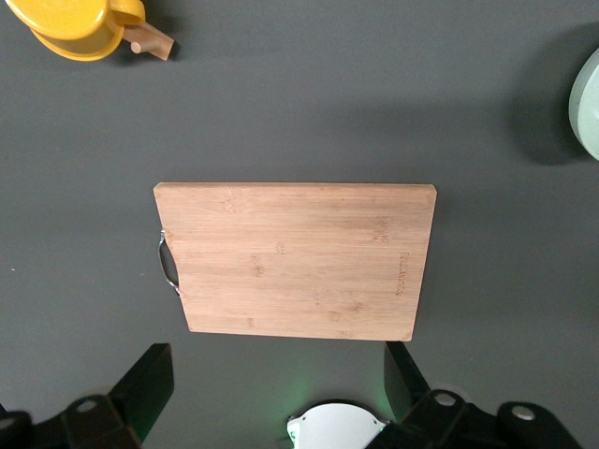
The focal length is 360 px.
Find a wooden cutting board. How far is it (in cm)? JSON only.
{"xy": [321, 261], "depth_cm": 46.3}
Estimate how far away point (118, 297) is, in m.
0.543
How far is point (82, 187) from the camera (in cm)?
45.6
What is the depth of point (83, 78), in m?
0.389
